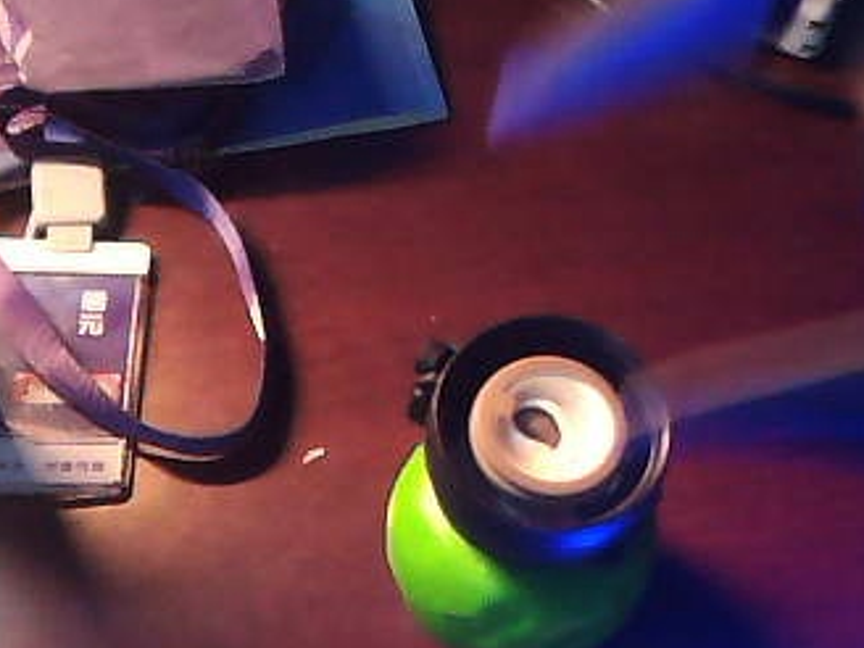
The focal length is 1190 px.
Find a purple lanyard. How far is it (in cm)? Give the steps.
Pixel: (22, 114)
Edges: (23, 357), (198, 181)
Size in the image = √((198 − 23)² + (357 − 181)²) = 248 px
Actual size ≈ 9.5 cm
Distance = focal length × actual size ÷ size in the image = 1190 × 9.5 ÷ 248 = 45.6 cm
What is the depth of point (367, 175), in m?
0.486
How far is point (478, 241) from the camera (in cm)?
47.2
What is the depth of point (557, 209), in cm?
48.3
